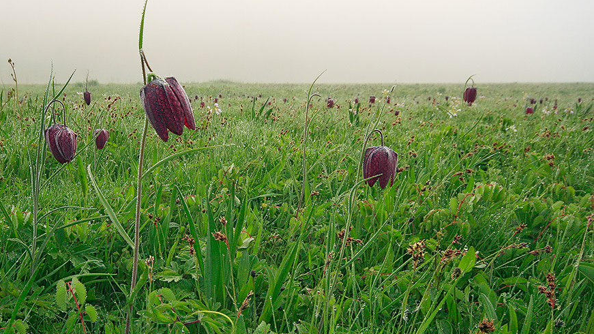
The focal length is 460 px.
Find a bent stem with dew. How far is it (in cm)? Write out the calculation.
Location: (39, 171)
Edge pixels: (29, 275), (52, 69)
Size in pixels = √((52 − 29)² + (275 − 69)²) = 207 px
Actual size ≈ 17.0 cm
Distance from the camera = focal length × actual size / size in pixels = 460 × 17.0 / 207 = 37.8 cm
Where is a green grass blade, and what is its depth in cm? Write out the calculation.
Location: (109, 209)
Edge pixels: (87, 165), (131, 248)
Size in pixels = √((131 − 87)² + (248 − 165)²) = 94 px
Actual size ≈ 5.5 cm
Distance from the camera = focal length × actual size / size in pixels = 460 × 5.5 / 94 = 26.9 cm
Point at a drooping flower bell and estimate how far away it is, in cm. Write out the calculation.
Location: (167, 106)
Edge pixels: (153, 74), (181, 134)
Size in pixels = √((181 − 153)² + (134 − 74)²) = 66 px
Actual size ≈ 4.3 cm
Distance from the camera = focal length × actual size / size in pixels = 460 × 4.3 / 66 = 30.0 cm
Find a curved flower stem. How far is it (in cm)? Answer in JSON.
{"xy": [136, 230], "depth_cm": 29.7}
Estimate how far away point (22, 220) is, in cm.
42.2
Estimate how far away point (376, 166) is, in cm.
41.5
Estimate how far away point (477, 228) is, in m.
0.509
